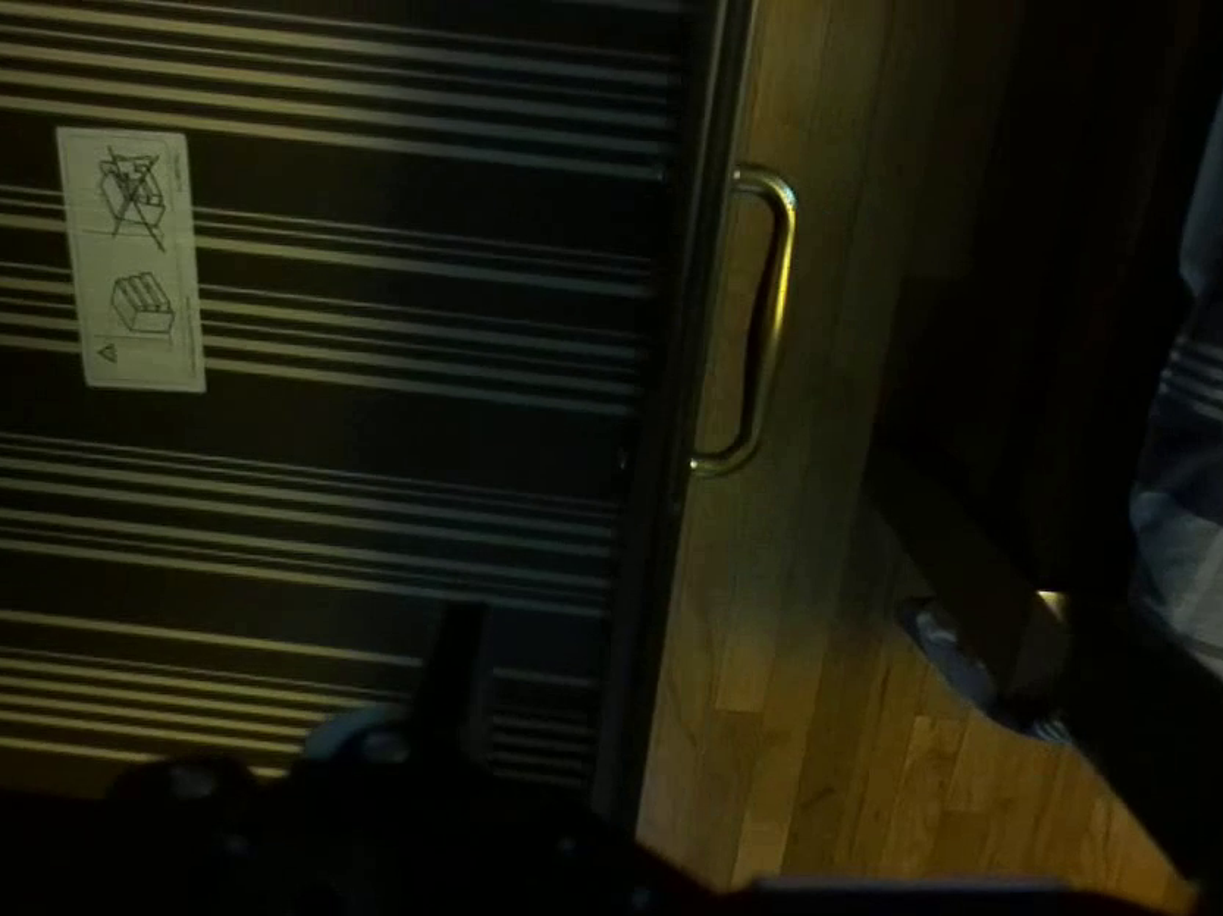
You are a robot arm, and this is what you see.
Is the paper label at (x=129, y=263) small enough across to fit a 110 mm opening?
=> Yes.
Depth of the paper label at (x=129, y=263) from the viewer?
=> 41.2 cm.
